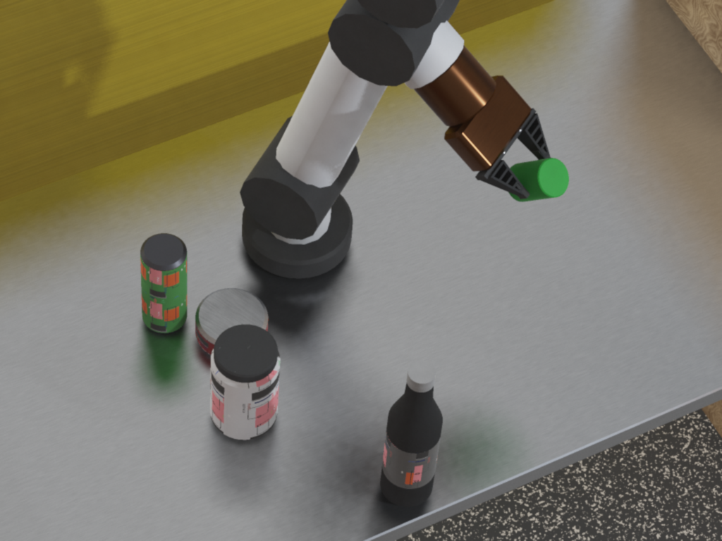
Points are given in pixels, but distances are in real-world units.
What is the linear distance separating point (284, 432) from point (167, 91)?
61.8 centimetres

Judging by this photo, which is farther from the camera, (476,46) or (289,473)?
(476,46)

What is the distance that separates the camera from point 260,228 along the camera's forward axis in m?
2.984

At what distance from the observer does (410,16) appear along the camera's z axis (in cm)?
253.6

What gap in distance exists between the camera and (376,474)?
9.297ft

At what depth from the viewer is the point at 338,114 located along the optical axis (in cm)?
274.3

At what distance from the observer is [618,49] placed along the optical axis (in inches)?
127.12

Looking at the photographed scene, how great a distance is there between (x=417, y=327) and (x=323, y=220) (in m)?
0.169

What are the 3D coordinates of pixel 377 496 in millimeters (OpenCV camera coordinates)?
(19, 255, 2817)

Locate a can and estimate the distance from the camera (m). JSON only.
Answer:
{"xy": [227, 314], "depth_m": 2.909}

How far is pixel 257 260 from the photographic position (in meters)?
2.986

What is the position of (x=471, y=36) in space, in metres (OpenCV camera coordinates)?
(0.143, -0.302, 3.228)

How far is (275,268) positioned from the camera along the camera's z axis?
2.975m

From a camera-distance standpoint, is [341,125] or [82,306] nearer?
[341,125]

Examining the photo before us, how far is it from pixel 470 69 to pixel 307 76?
2.585 ft

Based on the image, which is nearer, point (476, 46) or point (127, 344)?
point (127, 344)

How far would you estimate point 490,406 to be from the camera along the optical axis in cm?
289.6

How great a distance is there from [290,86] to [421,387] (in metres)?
0.868
